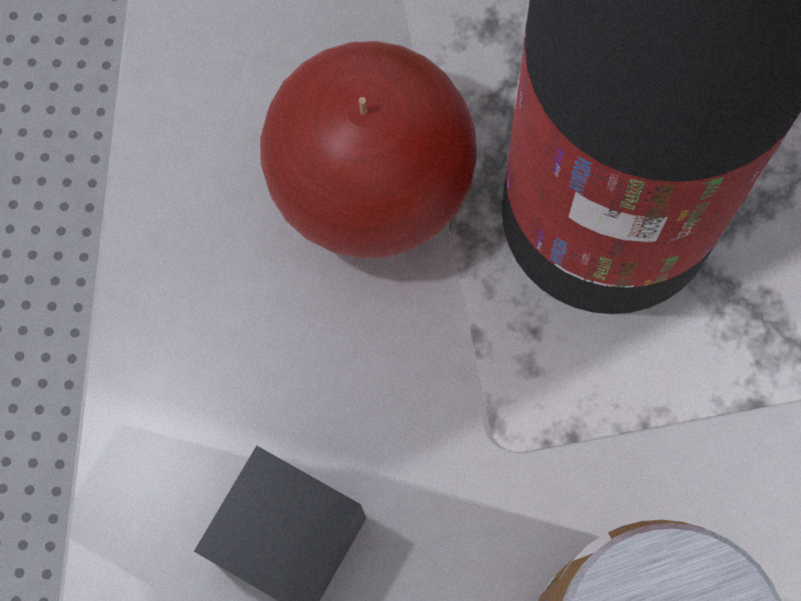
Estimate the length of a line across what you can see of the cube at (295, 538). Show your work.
Actual size ~ 5.1 cm
Opposite edges: (224, 498), (340, 564)
Size in the image = sqrt((340 - 224)**2 + (564 - 498)**2) = 133 px
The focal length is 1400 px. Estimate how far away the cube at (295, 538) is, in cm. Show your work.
Distance = focal length * actual size / size in the image = 1400 * 5.1 / 133 = 53.7 cm
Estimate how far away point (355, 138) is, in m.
0.506
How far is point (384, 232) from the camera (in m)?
0.520
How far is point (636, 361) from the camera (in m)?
0.560
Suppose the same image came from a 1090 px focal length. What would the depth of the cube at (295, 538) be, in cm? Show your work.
Distance = focal length * actual size / size in the image = 1090 * 5.1 / 133 = 41.8 cm
